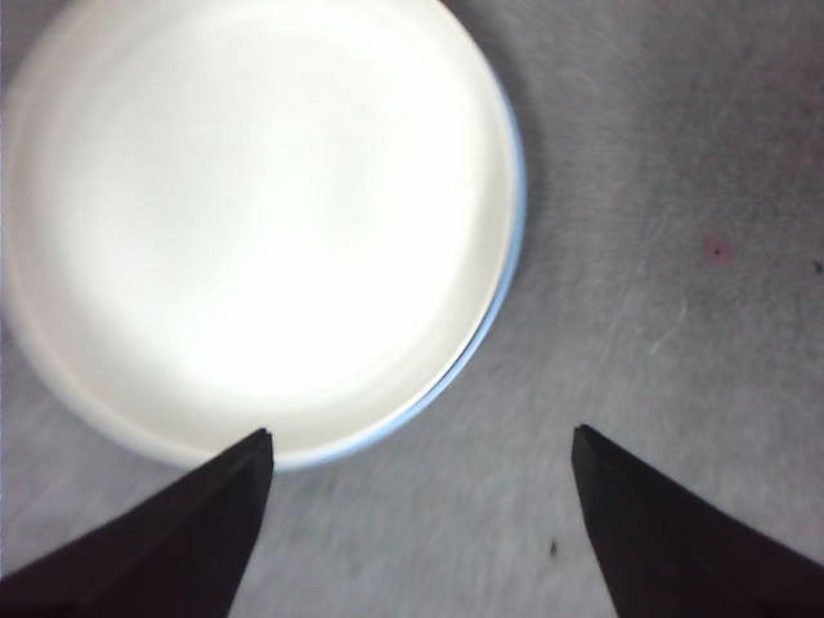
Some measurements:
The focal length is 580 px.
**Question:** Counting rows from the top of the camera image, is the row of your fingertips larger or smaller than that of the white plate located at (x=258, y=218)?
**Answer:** larger

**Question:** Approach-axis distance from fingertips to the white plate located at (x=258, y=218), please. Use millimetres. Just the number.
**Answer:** 146

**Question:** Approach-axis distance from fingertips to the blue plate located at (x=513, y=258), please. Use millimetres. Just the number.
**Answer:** 110

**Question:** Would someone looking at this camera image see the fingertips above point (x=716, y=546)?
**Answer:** yes

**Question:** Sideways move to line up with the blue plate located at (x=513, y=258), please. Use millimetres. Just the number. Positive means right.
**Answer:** 34

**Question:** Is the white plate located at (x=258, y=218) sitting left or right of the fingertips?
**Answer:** left

